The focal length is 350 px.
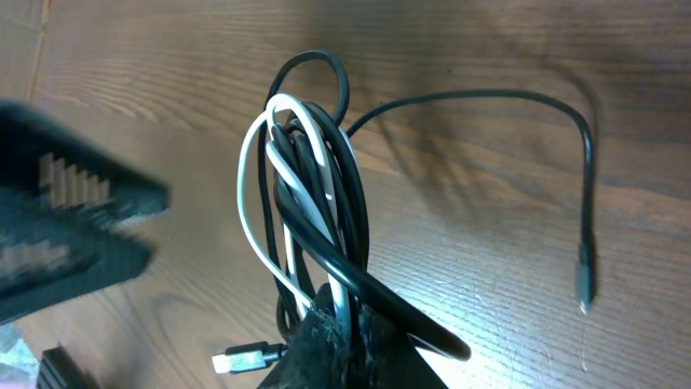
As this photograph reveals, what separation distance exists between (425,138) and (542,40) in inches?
3.63

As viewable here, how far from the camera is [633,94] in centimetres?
18.9

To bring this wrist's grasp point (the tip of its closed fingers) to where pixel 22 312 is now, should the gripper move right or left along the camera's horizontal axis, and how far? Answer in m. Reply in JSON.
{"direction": "left", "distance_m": 0.106}

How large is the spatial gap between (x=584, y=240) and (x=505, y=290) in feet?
0.172

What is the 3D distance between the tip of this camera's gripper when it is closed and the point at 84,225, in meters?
0.093

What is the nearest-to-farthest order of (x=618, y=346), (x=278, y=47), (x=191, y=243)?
1. (x=618, y=346)
2. (x=278, y=47)
3. (x=191, y=243)

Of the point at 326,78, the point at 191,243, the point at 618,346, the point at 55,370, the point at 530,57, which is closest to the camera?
the point at 618,346

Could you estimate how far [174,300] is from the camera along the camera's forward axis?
0.400m

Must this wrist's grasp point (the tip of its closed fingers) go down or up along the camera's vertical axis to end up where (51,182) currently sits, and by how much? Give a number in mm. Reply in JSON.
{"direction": "up", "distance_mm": 40}

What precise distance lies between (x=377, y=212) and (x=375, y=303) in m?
0.189

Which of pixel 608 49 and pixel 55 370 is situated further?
pixel 55 370

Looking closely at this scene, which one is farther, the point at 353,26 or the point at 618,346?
the point at 353,26

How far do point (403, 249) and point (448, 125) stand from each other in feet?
0.304

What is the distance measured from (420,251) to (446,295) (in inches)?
1.33

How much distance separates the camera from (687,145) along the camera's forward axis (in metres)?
0.176

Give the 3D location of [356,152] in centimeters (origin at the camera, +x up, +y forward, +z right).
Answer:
(3.2, 28.2, 1.2)

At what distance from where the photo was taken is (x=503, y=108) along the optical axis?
22.4 centimetres

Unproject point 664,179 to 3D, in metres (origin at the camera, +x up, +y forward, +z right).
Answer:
(0.007, 0.179, 0.167)

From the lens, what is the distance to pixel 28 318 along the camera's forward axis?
0.642 metres

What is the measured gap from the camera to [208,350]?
14.19 inches

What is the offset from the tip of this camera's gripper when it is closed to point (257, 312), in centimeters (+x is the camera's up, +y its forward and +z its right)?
(-7.7, 23.2, -7.9)

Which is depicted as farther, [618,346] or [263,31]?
[263,31]

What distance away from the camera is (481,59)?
23.5 cm

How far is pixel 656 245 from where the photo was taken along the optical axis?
179 mm

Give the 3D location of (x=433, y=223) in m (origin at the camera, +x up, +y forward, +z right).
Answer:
(-0.021, 0.244, 0.063)

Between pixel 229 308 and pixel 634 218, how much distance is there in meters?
0.330

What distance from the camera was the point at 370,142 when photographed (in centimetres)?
27.6
